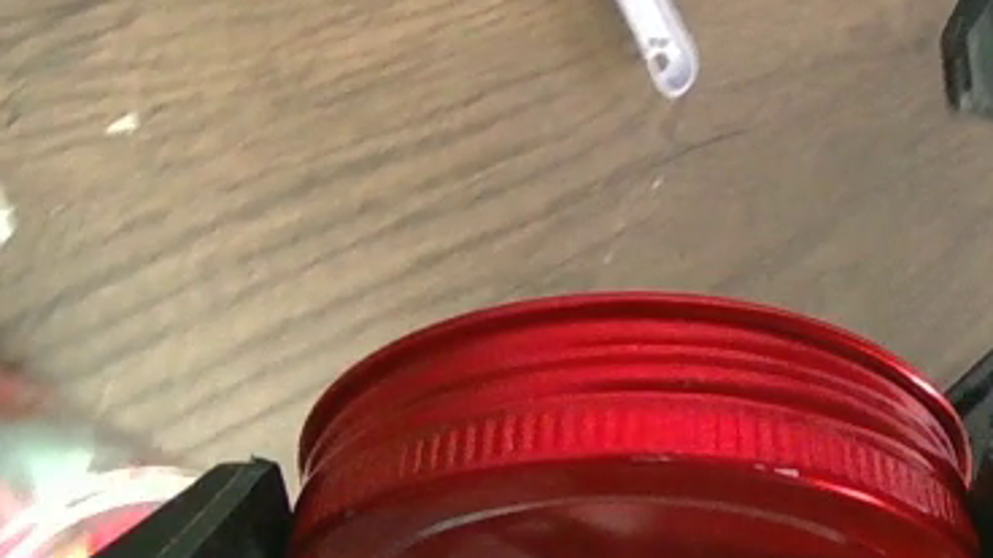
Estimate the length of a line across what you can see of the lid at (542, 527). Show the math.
True size ~ 5.2 cm
Edge pixels: (295, 527), (970, 527)
Size in the image = 970 - 295 = 675 px
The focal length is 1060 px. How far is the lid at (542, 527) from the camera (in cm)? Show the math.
Distance from the camera = focal length * true size / size in the image = 1060 * 5.2 / 675 = 8.2 cm
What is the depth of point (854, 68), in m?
0.525
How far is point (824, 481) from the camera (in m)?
0.074
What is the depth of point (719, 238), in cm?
45.3
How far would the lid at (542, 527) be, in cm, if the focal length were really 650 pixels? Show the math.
Distance from the camera = focal length * true size / size in the image = 650 * 5.2 / 675 = 5.0 cm
